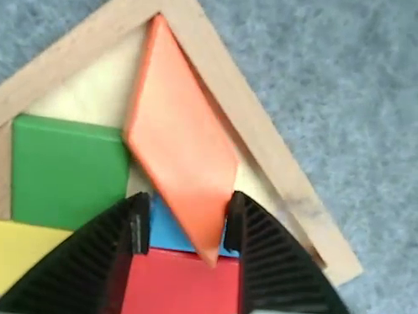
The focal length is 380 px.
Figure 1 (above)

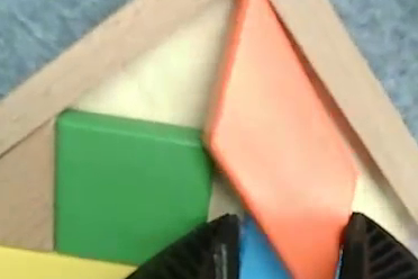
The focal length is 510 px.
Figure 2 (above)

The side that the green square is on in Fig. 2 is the left.
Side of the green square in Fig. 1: left.
